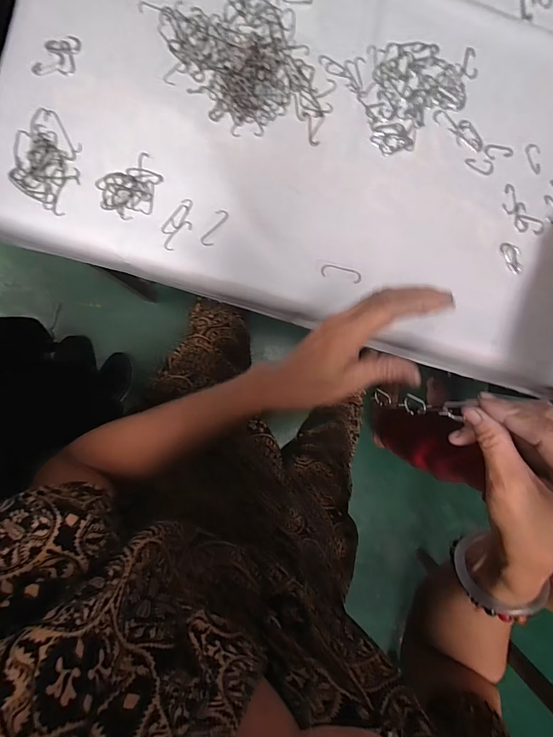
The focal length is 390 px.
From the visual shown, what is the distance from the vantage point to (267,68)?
448mm

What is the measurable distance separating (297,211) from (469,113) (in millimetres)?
249

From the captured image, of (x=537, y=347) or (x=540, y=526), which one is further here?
(x=537, y=347)

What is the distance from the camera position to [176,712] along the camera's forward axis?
176 millimetres

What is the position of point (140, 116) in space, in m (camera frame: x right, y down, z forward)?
(-0.155, -0.286, 0.439)

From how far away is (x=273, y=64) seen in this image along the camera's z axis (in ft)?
1.472

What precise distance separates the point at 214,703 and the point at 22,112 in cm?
56.5

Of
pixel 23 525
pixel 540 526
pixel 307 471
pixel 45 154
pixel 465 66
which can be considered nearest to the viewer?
pixel 23 525

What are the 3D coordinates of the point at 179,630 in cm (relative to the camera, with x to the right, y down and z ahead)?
(-5.8, 15.6, 23.0)

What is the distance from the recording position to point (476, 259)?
0.483 m

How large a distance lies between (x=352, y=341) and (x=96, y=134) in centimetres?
38.8

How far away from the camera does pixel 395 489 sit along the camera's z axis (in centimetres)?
127.2

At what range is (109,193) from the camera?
0.439m

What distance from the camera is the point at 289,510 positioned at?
18.87 inches

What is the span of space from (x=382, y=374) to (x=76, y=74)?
0.475 metres

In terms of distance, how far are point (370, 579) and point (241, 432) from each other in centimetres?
98.7

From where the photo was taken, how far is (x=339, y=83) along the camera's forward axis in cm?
46.0

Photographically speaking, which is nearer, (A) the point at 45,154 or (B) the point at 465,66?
(A) the point at 45,154

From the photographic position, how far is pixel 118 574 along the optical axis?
0.204 meters

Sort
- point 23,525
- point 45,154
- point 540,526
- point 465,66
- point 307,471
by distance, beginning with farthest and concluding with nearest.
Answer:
point 307,471 → point 465,66 → point 45,154 → point 540,526 → point 23,525

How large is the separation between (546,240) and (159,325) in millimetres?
1010

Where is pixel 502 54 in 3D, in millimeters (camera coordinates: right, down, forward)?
(279, -386, 475)

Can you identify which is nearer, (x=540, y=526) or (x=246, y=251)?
(x=540, y=526)
